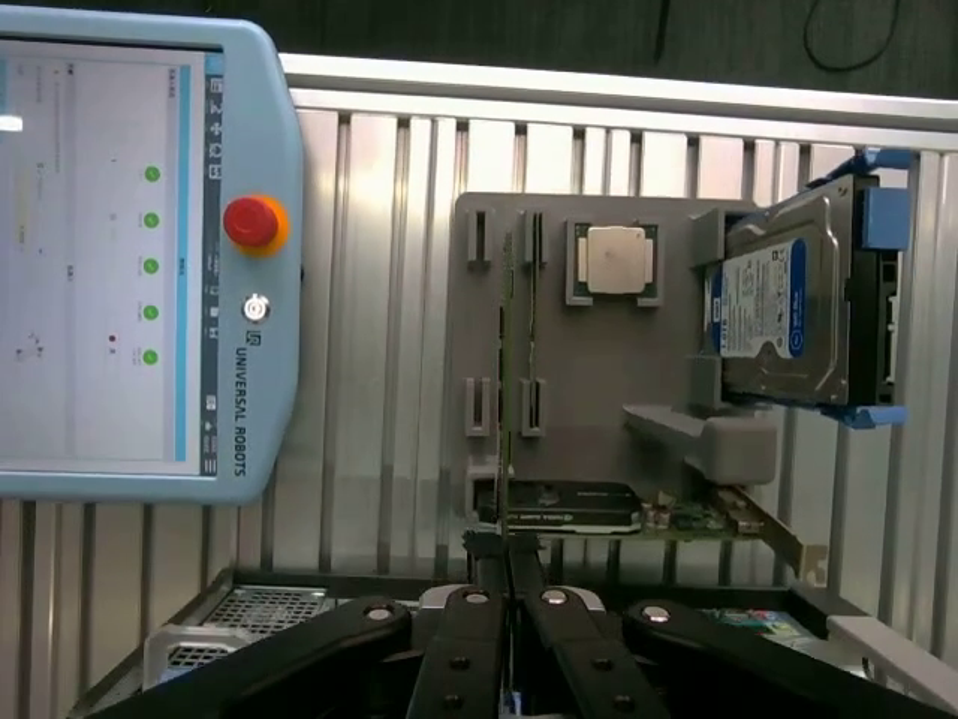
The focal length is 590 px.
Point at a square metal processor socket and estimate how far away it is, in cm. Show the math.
Location: (617, 253)
Edges: (618, 226), (618, 294)
Size in pixels = 294 - 226 = 68 px
True size: about 4.4 cm
Distance = focal length * true size / size in pixels = 590 * 4.4 / 68 = 38.2 cm
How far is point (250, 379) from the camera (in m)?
0.36
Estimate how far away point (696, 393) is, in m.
0.39
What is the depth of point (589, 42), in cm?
125.4
